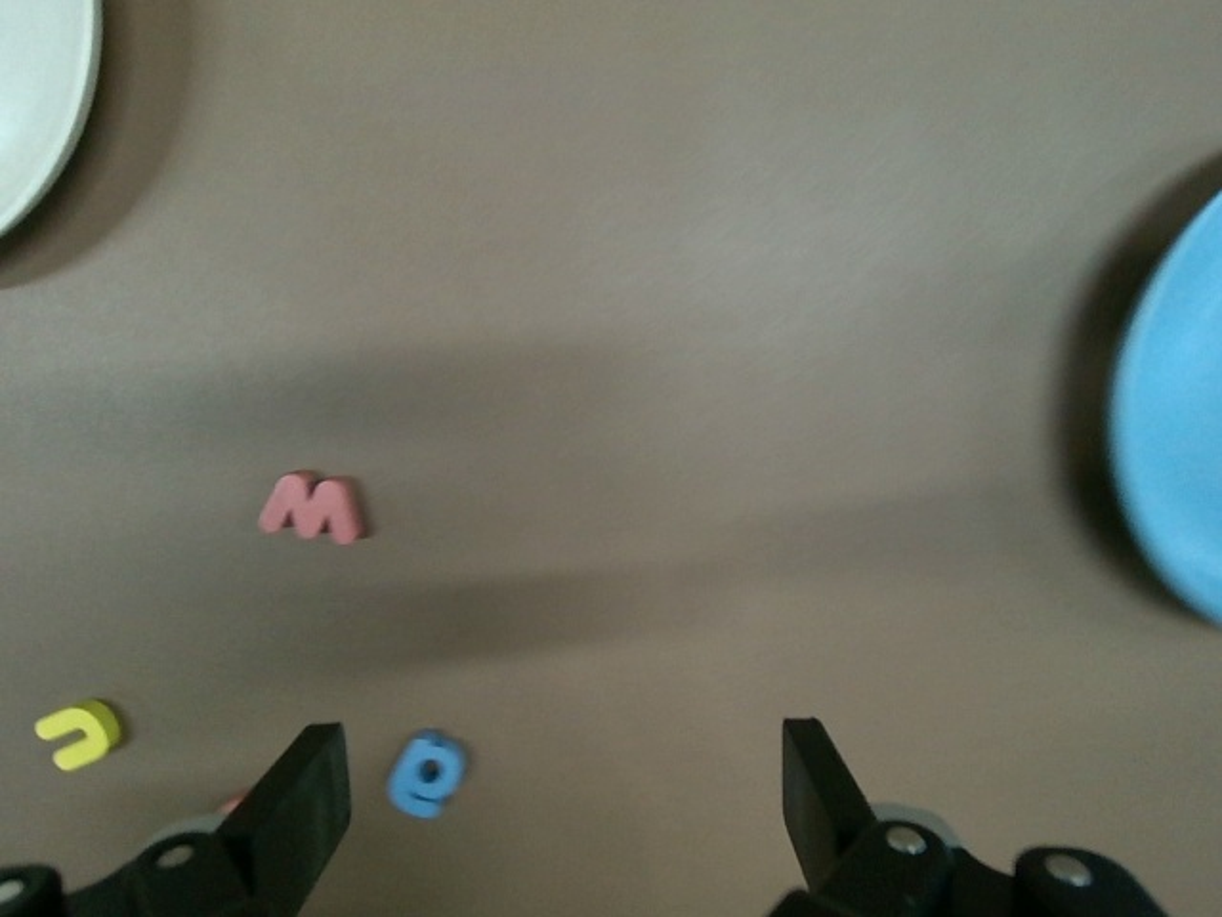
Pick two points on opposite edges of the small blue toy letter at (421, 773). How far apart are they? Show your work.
Actual span ≈ 2.5 cm
Endpoints: (399, 760), (453, 791)
Span in the image = sqrt((453 - 399)^2 + (791 - 760)^2) = 62 px
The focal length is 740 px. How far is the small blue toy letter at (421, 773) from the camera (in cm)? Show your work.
Distance = focal length * actual span / span in the image = 740 * 2.5 / 62 = 29.8 cm
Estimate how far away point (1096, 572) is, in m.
0.294
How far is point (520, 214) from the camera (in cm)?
26.3
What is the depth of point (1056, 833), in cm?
31.6
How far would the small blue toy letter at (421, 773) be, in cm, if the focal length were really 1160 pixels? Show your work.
Distance = focal length * actual span / span in the image = 1160 * 2.5 / 62 = 46.8 cm
